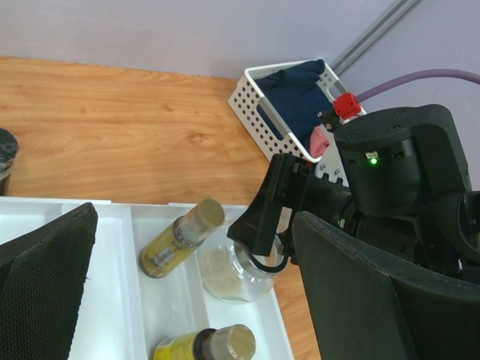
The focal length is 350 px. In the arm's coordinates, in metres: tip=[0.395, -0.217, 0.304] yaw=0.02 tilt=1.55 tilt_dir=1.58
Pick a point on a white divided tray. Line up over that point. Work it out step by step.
White divided tray: at (140, 309)
Going straight down, the gripper lands at: (74, 344)
Error right in the picture ≈ 0.062 m
Error up in the picture ≈ 0.041 m
Picture right, in the arm's axes = (cos(yaw), sin(yaw)) = (cos(0.02), sin(0.02)) = (1.000, 0.020)
Picture up, in the arm's axes = (-sin(yaw), cos(yaw)) = (-0.020, 1.000)
Move = error right × picture right + error up × picture up = 0.062 × (1.000, 0.020) + 0.041 × (-0.020, 1.000) = (0.061, 0.042) m
Target = tip + move = (0.395, -0.217) + (0.061, 0.042) = (0.456, -0.175) m
Length of the move = √(0.061² + 0.042²) = 0.074 m
Lined up before moving (within 0.02 m)? 0.074 ≥ 0.02, so no
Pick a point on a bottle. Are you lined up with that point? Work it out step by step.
Bottle: at (190, 229)
Going straight down, the gripper lands at: (74, 344)
Error right in the picture ≈ 0.067 m
Error up in the picture ≈ 0.087 m
Picture right, in the arm's axes = (cos(yaw), sin(yaw)) = (cos(0.02), sin(0.02)) = (1.000, 0.020)
Picture up, in the arm's axes = (-sin(yaw), cos(yaw)) = (-0.020, 1.000)
Move = error right × picture right + error up × picture up = 0.067 × (1.000, 0.020) + 0.087 × (-0.020, 1.000) = (0.065, 0.088) m
Target = tip + move = (0.395, -0.217) + (0.065, 0.088) = (0.460, -0.129) m
Length of the move = √(0.065² + 0.088²) = 0.109 m
Lined up (within 0.02 m)? 0.109 ≥ 0.02, so no
